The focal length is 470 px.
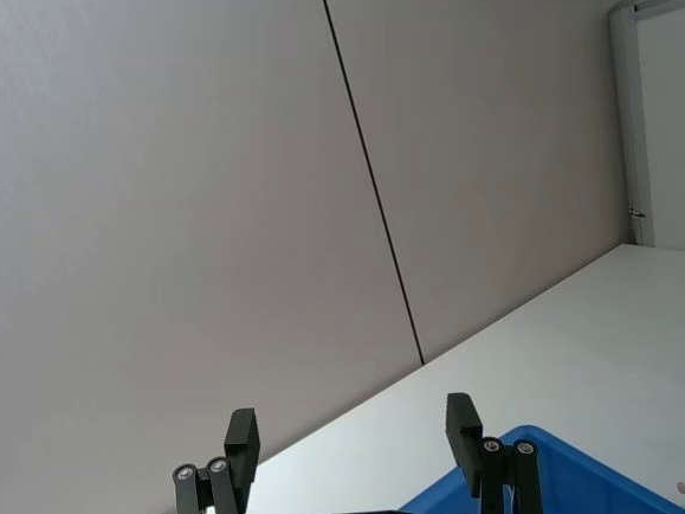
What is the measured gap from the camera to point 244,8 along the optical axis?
448 millimetres

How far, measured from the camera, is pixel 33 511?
1.346ft

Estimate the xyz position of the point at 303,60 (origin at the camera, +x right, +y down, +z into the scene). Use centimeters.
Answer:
(-4.1, -20.3, 48.2)

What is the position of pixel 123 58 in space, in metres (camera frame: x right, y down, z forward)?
(-0.192, -0.174, 0.404)

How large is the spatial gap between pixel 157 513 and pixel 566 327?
1.709ft

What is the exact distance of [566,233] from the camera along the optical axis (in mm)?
710

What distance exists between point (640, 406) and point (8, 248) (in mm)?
582

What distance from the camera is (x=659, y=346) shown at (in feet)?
1.68

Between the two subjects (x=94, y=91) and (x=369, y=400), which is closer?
(x=94, y=91)

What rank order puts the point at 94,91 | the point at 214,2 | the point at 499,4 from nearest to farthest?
the point at 94,91 → the point at 214,2 → the point at 499,4

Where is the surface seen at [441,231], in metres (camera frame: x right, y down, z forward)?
(0.126, -0.032, 0.597)

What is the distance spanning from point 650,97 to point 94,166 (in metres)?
0.71

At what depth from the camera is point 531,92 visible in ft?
2.08

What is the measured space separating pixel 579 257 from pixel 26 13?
0.75m

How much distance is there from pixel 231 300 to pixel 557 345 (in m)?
0.39

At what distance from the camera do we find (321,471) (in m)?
0.47

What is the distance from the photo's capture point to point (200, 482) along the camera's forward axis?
149 millimetres

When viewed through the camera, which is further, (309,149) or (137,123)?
(309,149)

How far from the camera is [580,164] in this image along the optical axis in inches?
27.56

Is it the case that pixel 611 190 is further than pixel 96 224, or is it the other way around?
pixel 611 190

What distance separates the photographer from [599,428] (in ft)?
1.41

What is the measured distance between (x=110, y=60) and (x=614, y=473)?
49.8 cm

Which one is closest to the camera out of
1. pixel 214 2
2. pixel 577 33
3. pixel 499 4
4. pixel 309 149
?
pixel 214 2
